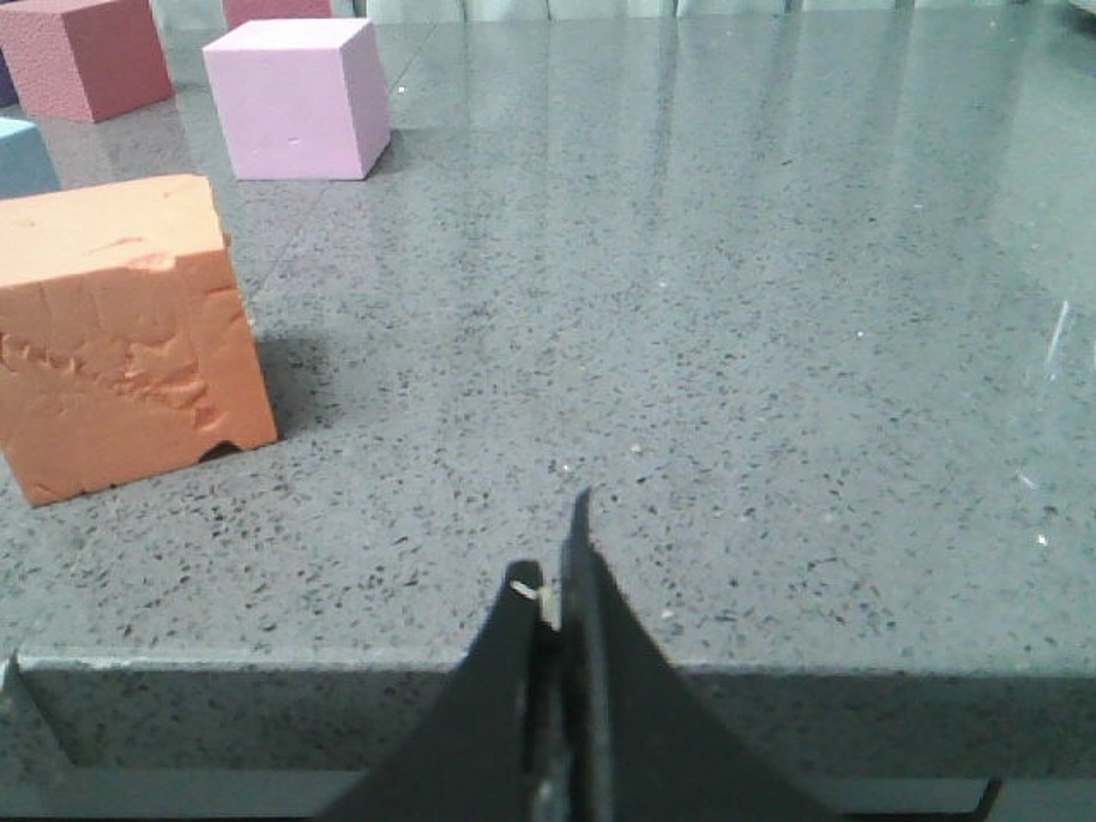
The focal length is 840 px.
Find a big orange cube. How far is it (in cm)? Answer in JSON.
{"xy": [131, 375], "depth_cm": 20.7}
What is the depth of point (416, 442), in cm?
23.2
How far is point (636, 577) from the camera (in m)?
0.19
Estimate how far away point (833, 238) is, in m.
0.33
